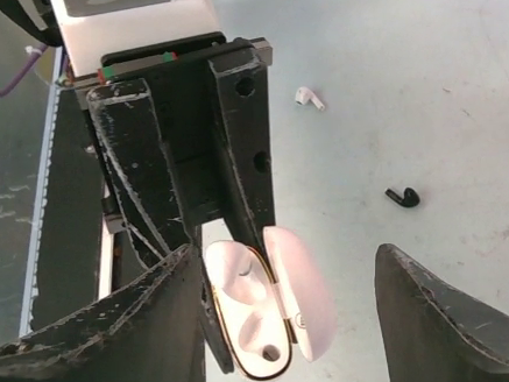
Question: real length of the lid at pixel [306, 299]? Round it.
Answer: Probably 5 centimeters.

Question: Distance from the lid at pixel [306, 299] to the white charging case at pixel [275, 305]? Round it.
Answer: It's about 2 centimeters.

